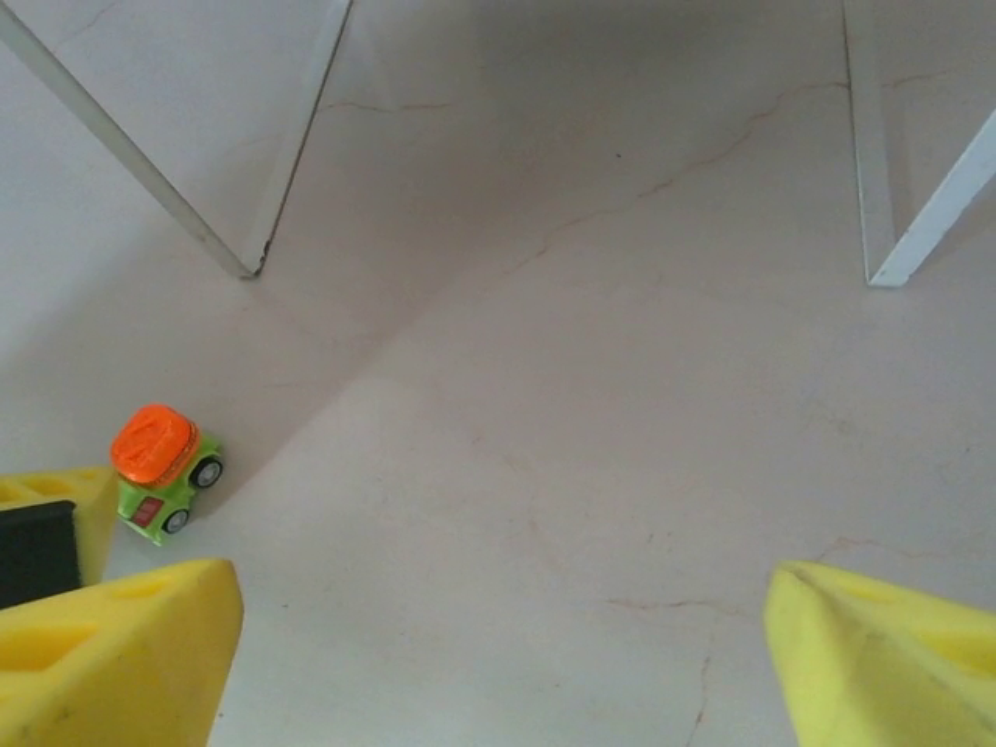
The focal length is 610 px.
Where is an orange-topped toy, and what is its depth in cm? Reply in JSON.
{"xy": [164, 458], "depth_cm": 22.9}
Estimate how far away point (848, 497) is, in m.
0.212
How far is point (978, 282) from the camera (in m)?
0.234
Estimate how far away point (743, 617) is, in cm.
20.4
